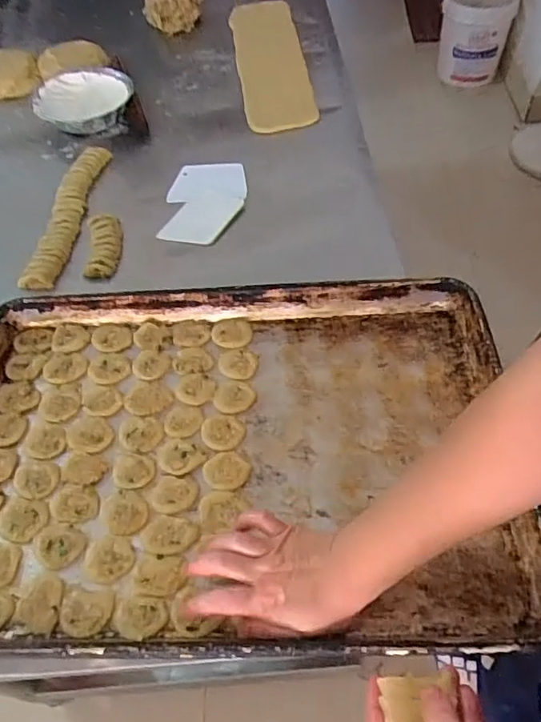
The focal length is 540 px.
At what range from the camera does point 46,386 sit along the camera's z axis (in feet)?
2.04

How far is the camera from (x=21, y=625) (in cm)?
48.4

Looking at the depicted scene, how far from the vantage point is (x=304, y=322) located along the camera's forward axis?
668mm

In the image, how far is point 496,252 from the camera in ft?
5.52

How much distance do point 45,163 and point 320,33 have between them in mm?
576

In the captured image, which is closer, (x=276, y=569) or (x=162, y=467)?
(x=276, y=569)

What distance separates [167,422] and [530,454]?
0.37 m

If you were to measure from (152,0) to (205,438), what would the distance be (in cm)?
87.4

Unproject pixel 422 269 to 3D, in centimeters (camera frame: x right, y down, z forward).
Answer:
(45.1, -27.1, 160.6)

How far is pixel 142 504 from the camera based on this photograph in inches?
21.23

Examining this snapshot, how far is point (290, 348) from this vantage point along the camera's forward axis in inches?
25.42

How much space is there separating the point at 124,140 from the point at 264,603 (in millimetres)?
758

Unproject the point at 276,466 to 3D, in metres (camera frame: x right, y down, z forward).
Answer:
(0.006, 0.110, 0.566)

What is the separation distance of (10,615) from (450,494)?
39.8 cm

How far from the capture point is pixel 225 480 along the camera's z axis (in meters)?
0.56

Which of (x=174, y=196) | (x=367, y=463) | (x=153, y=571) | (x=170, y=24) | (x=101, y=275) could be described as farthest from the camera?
(x=170, y=24)

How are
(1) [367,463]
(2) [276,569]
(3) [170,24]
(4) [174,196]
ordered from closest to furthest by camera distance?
(2) [276,569] → (1) [367,463] → (4) [174,196] → (3) [170,24]

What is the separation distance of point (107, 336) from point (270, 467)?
0.851ft

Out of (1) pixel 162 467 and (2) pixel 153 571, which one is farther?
(1) pixel 162 467

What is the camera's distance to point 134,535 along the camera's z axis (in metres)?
0.52

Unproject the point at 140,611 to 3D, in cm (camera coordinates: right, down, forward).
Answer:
(-11.5, 22.3, 48.1)

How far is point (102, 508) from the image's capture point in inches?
21.24

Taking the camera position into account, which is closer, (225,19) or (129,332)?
(129,332)
